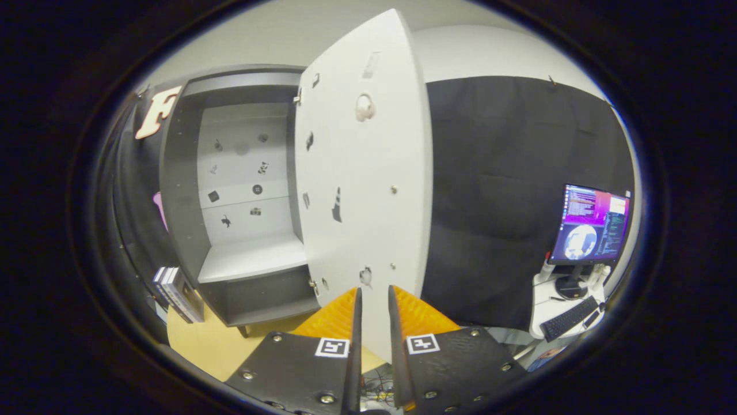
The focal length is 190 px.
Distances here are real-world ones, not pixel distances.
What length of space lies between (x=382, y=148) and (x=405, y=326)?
167 mm

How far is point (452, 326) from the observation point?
0.081 meters

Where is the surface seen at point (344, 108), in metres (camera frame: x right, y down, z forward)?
(-0.038, -0.162, 0.211)

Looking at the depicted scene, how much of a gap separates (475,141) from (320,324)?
0.836m

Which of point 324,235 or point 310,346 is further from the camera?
point 324,235

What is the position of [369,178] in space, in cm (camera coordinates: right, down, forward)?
(-0.4, -4.5, 19.6)

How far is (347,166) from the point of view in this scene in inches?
8.93

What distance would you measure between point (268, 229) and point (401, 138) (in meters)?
0.656

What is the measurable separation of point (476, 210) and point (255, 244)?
871 millimetres

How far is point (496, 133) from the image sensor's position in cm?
56.4

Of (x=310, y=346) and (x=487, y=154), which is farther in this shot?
(x=487, y=154)

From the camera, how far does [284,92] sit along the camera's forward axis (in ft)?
1.425

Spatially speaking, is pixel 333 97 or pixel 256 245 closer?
pixel 333 97

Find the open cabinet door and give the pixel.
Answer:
(368, 190)

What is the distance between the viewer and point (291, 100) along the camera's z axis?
1.736 ft

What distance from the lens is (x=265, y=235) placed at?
2.066ft

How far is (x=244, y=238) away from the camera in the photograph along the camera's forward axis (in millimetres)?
581

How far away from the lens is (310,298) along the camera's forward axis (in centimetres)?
54.3
